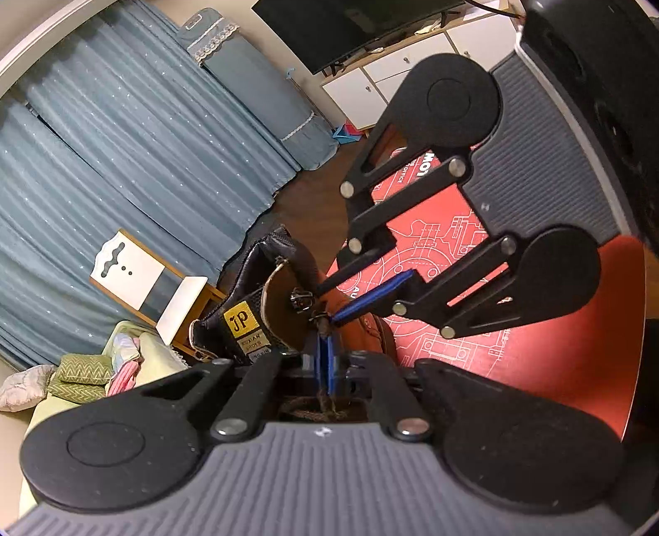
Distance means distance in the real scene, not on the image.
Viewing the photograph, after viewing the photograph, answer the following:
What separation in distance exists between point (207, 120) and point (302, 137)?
32.46 inches

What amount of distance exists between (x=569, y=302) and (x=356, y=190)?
11.1 cm

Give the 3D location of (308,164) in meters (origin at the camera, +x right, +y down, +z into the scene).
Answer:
(-0.184, -0.911, 2.606)

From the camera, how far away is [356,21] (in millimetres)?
1438

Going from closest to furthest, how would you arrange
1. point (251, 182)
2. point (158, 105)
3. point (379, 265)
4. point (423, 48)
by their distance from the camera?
point (379, 265) < point (423, 48) < point (158, 105) < point (251, 182)

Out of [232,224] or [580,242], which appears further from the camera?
[232,224]

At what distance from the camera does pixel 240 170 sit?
2.47 m

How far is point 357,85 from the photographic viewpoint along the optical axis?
179.9 centimetres

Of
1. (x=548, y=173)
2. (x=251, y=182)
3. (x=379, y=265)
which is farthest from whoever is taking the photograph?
(x=251, y=182)

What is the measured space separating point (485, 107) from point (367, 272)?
29.5 cm

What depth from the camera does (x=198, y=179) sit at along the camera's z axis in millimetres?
2245

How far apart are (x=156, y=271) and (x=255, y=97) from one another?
1.54m

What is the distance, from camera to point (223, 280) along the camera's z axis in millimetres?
2392

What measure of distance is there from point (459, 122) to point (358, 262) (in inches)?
3.31

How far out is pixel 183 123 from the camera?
6.863ft

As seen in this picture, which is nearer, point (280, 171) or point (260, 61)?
point (260, 61)

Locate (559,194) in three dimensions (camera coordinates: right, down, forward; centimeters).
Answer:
(8.9, -2.8, 9.2)

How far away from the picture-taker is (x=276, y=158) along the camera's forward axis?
2.62 m

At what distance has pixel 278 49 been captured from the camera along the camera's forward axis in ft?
6.53

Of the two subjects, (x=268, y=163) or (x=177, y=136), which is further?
(x=268, y=163)

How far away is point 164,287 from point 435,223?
2185 millimetres

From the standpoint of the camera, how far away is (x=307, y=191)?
2398 millimetres

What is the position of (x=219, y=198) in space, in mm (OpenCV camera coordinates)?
(-902, -572, 2383)
